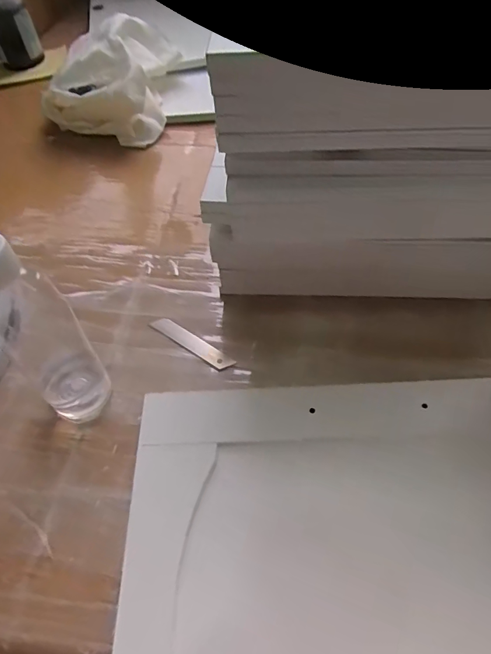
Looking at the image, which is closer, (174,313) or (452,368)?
(452,368)

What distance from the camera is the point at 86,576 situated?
0.34m

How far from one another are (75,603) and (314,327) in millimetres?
302

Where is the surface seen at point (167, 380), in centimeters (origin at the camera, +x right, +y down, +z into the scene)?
(-7.5, 5.1, 43.4)

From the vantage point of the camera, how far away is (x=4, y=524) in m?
0.36

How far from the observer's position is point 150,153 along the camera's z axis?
0.67 meters

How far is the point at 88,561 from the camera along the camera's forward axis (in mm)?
347

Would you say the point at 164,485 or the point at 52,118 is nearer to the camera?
the point at 164,485

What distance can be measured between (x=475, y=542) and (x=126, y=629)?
0.811ft

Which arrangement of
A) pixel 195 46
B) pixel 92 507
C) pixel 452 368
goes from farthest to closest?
pixel 195 46 → pixel 452 368 → pixel 92 507

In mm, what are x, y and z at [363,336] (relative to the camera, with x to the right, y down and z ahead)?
(117, 10, 452)

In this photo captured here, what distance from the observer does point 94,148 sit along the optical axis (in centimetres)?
70.9

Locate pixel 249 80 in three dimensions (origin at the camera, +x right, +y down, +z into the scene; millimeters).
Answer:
(3, -157, 290)

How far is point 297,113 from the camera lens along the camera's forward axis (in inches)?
12.77

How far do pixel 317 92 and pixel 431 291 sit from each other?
25.3cm

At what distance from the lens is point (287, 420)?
0.39 metres

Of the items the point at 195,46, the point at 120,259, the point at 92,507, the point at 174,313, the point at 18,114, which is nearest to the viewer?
the point at 92,507

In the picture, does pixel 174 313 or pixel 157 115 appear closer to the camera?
pixel 174 313

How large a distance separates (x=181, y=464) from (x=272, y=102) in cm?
28.0

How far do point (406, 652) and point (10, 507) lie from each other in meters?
0.31

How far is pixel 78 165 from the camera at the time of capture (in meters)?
0.67

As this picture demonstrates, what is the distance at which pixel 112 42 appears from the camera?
25.96 inches

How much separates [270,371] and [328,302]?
0.308ft
